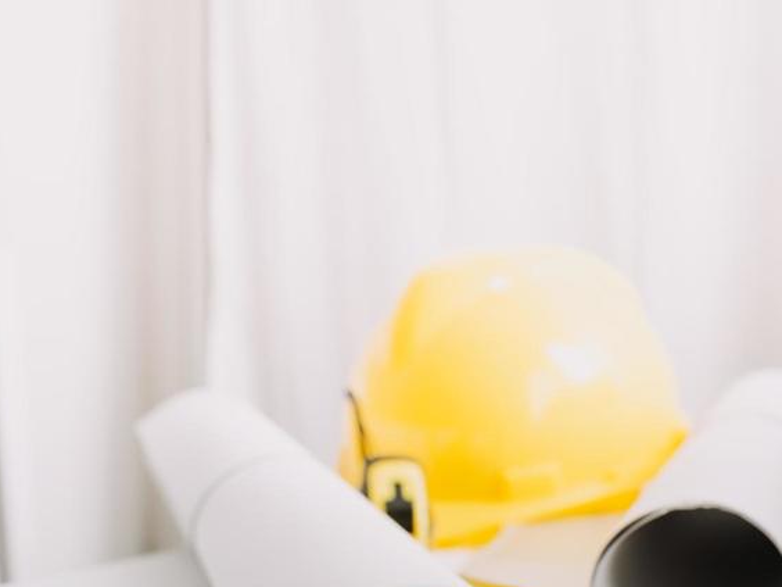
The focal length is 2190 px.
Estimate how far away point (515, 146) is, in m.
1.746
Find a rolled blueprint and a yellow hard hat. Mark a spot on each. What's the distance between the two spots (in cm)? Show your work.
Rolled blueprint: pixel (320, 564), depth ≈ 107.5 cm
Yellow hard hat: pixel (513, 392), depth ≈ 135.9 cm
Offset across the image ≈ 14.7 cm
Depth offset = 135.9 − 107.5 = 28.4 cm
Distance = √(offset across the image² + depth offset²) = √(14.7² + 28.4²) = 32.0 cm
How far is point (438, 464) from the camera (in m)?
1.373
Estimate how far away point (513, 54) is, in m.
1.727
